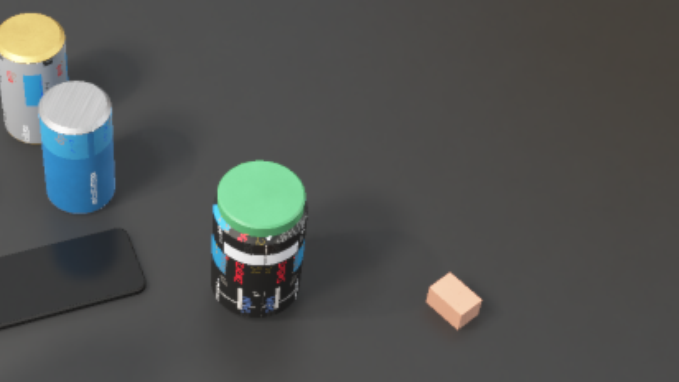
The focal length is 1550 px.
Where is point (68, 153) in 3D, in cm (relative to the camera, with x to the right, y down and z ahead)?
(-24.6, -3.4, 139.5)

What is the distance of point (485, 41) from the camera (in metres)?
1.660

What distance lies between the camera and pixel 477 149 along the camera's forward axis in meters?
1.562

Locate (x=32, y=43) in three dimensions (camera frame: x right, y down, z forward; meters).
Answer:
(-0.287, -0.138, 1.436)

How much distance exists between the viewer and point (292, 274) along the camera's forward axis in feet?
4.508

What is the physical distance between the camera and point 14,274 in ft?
4.612

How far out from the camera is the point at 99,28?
64.02 inches

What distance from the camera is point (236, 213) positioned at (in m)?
1.311

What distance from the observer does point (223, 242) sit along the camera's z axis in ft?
4.387

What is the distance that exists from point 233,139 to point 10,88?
0.747 ft

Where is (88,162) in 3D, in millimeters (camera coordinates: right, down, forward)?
(-230, -27, 1407)

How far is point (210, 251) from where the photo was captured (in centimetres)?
145.2

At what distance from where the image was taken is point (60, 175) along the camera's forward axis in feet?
4.665
